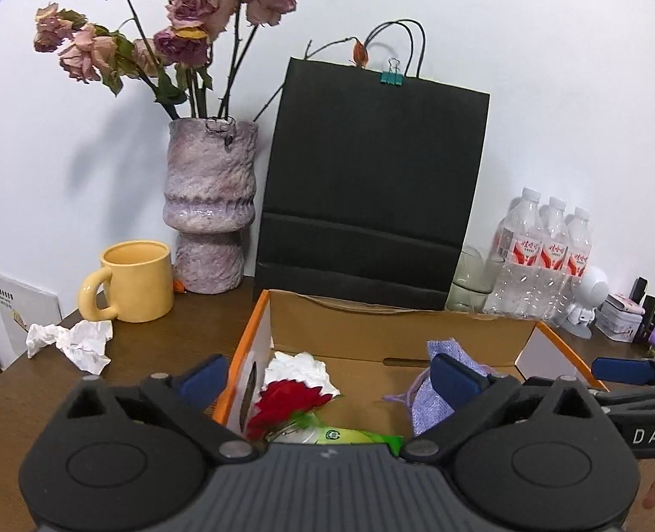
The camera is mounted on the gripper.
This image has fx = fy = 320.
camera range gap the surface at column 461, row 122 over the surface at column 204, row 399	221 millimeters.
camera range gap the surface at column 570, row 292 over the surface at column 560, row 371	195 millimeters.
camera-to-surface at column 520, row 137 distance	428 millimeters.
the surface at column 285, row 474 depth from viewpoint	50 millimeters.
